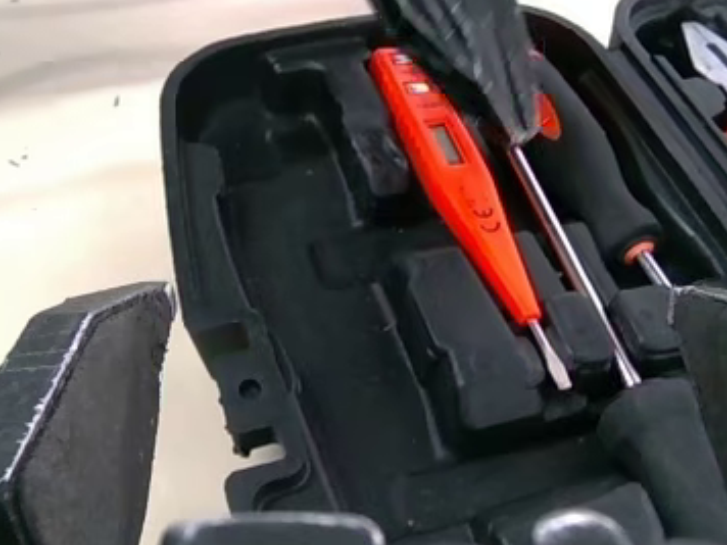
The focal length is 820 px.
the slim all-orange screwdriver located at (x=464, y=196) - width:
1.6 cm
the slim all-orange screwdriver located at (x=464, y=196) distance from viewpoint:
21.7 cm
